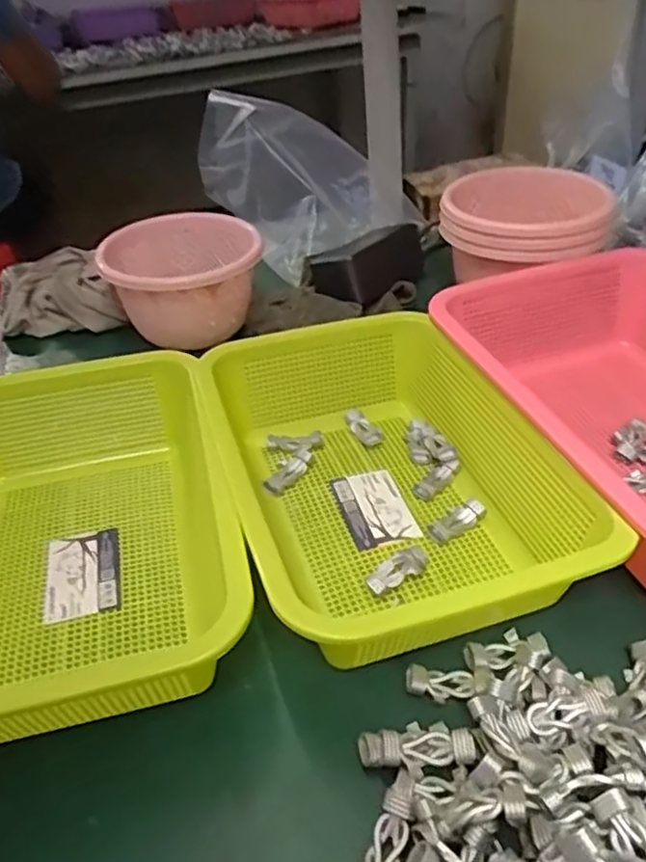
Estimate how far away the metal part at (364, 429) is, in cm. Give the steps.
Edge pixels: (346, 412), (379, 445)
Actual size ≈ 3.5 cm
Size in the image = √((379 − 346)² + (445 − 412)²) = 47 px
Focal length ≈ 670 px
Distance = focal length × actual size / size in the image = 670 × 3.5 / 47 = 49.9 cm
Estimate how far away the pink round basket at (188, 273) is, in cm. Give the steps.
Edge pixels: (94, 256), (261, 256)
Actual size ≈ 15.7 cm
Size in the image = 261 − 94 = 167 px
Distance = focal length × actual size / size in the image = 670 × 15.7 / 167 = 63.0 cm
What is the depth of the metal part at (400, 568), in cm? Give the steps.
Edge pixels: (367, 587), (425, 554)
Actual size ≈ 4.0 cm
Size in the image = √((425 − 367)² + (587 − 554)²) = 67 px
Distance = focal length × actual size / size in the image = 670 × 4.0 / 67 = 40.0 cm
